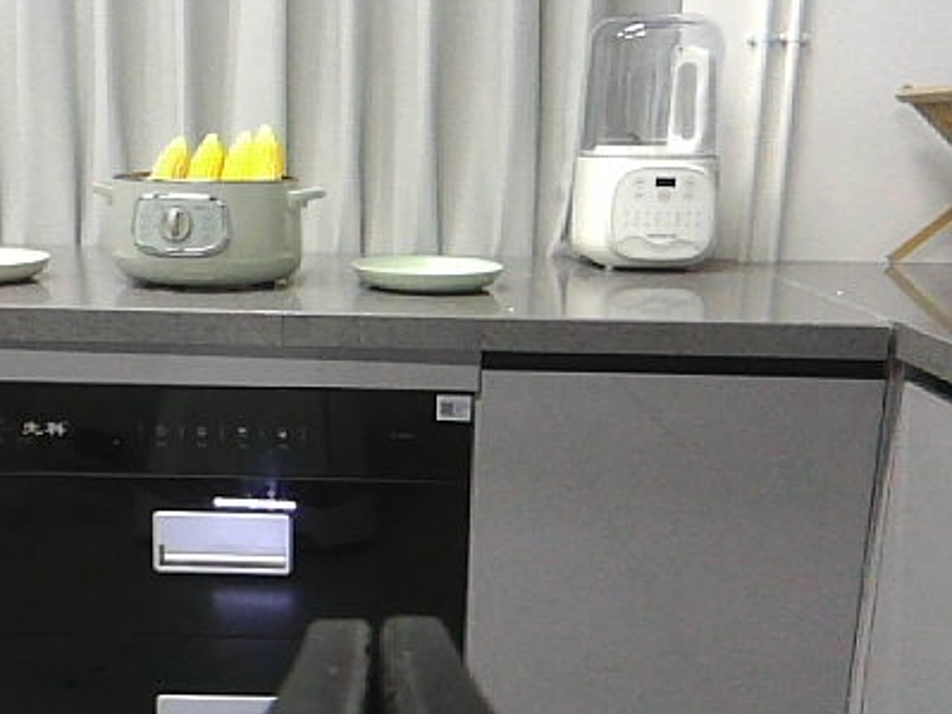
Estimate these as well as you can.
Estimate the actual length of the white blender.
Roughly 0.37 meters.
